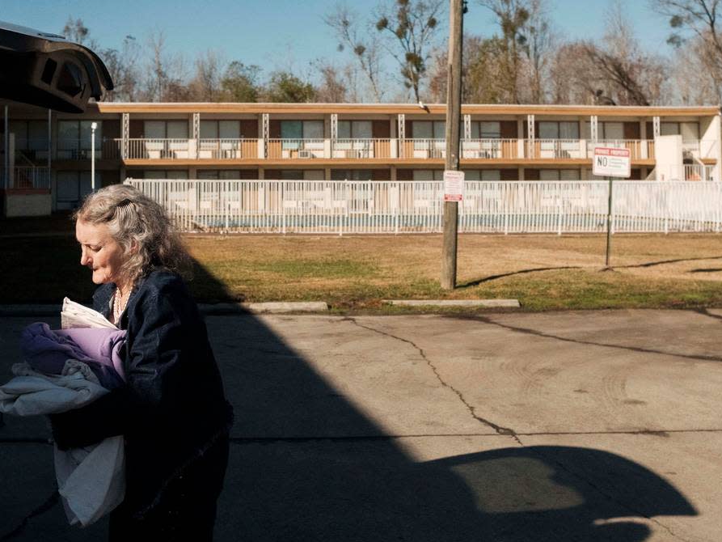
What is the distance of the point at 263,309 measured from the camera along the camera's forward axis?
1277 centimetres

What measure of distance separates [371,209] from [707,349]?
2082 cm

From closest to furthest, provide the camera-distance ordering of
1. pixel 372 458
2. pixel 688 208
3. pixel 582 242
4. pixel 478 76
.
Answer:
pixel 372 458, pixel 582 242, pixel 688 208, pixel 478 76

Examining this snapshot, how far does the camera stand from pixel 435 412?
693 centimetres

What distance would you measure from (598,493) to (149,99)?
73.4 m

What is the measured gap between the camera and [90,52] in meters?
3.31

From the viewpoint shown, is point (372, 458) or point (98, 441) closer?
point (98, 441)

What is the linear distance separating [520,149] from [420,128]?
578cm

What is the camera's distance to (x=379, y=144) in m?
49.0

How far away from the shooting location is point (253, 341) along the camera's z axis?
1013 centimetres

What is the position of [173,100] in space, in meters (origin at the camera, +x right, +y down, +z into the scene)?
(-15.28, -13.86, 74.82)

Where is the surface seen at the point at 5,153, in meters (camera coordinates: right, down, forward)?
(-14.92, -4.94, 38.30)

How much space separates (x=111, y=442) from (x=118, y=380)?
20cm

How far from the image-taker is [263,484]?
5194mm

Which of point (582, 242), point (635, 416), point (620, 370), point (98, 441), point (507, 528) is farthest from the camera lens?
point (582, 242)

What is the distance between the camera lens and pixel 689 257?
21.5 meters

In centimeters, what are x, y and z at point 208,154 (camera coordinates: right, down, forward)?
(-794, -608, 4781)

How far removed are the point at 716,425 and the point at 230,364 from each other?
431 cm

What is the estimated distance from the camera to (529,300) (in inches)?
543

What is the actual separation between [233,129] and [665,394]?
148 ft

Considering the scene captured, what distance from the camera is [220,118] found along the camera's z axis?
5014cm

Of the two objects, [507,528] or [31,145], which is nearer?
[507,528]

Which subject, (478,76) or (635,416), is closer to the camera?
(635,416)
